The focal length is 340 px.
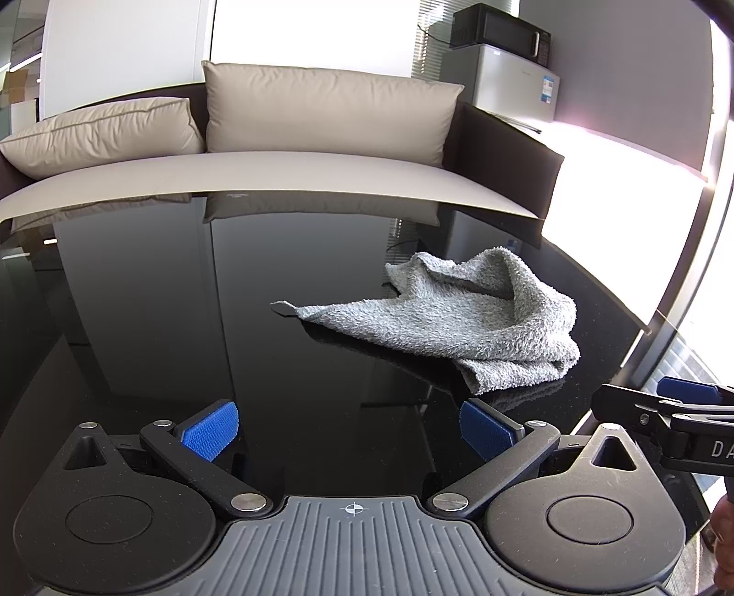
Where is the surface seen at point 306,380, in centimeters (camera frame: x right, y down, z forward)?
(-2.8, 3.6, 21.0)

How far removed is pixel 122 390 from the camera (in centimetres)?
18.3

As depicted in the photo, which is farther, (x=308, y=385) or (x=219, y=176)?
(x=219, y=176)

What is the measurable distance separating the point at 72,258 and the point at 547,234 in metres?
0.75

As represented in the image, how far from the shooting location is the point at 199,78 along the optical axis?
115.0 cm

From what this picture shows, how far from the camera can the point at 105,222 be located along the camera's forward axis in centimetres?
41.7

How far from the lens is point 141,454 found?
0.272 feet

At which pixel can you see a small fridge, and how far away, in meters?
(514, 78), 1.194 meters

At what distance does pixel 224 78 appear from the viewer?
3.141 feet

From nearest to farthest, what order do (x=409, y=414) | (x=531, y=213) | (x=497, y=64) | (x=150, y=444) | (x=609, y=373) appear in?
(x=150, y=444)
(x=409, y=414)
(x=609, y=373)
(x=531, y=213)
(x=497, y=64)

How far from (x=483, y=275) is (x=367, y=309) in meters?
0.11

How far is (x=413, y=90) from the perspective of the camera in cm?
108.0

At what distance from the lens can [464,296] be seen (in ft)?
0.87

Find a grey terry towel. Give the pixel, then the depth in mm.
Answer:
[464, 321], 246 mm

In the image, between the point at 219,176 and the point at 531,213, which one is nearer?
the point at 219,176

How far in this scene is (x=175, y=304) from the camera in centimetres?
26.3

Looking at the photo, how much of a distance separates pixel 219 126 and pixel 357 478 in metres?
1.32

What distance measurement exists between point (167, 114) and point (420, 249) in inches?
41.54

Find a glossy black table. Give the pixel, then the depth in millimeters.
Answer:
[230, 321], 251 millimeters

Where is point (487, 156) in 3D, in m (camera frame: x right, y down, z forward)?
(0.507, -0.618, 1.104)

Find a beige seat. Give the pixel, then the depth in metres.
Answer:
(257,174), 0.765 metres
